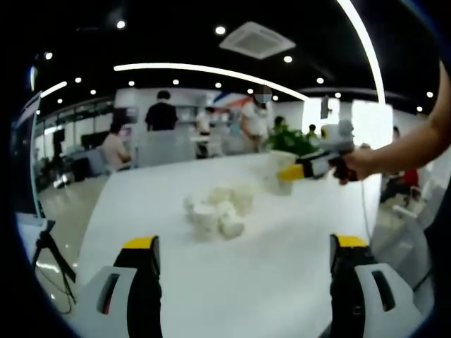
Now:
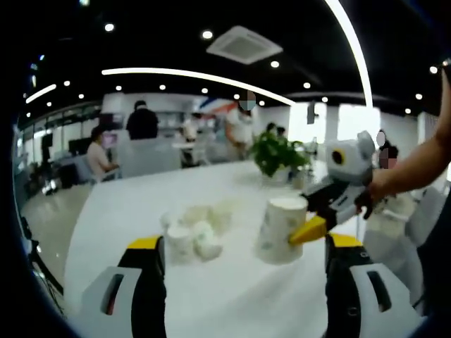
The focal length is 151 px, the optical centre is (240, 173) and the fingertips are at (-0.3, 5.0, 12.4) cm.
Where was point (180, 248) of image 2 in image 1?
[205, 225]
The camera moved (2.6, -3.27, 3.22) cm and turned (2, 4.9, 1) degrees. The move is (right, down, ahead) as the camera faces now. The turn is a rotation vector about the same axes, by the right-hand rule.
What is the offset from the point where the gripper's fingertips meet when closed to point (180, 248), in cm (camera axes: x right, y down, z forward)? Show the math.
Same point in image 1: (205, 225)
Lens distortion: too large to triangulate
Estimated depth ≈ 28.9 cm
Right of the camera ≈ -13.7 cm
Down from the camera ≈ 17.1 cm
Offset = (right, down, depth) − fingertips = (-13.7, 17.1, 28.9) − (-0.3, 5.0, 12.4) = (-13.4, 12.1, 16.5) cm
Would the fingertips close on that exact spot? no
